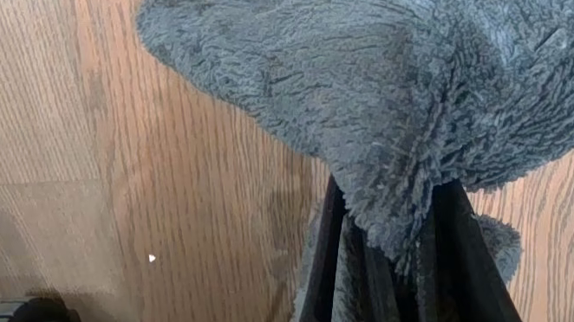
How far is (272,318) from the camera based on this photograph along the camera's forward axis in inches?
21.40

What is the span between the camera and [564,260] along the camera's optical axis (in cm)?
49.5

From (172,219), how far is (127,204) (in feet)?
0.14

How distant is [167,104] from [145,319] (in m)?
0.22

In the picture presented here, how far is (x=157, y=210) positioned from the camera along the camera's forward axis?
20.45 inches

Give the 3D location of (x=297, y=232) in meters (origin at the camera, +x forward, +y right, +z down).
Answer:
(0.513, 0.009, 0.066)

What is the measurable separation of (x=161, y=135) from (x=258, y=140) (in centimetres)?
8.5

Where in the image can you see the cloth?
(414,41)

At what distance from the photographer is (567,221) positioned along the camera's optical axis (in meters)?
0.48

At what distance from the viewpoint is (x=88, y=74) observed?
486 millimetres

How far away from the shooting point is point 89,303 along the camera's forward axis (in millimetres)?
560

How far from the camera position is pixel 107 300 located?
55.7 centimetres

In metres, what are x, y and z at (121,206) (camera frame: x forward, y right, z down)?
(0.522, -0.151, 0.042)

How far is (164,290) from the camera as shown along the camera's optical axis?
54.6cm

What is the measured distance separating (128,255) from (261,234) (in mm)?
129
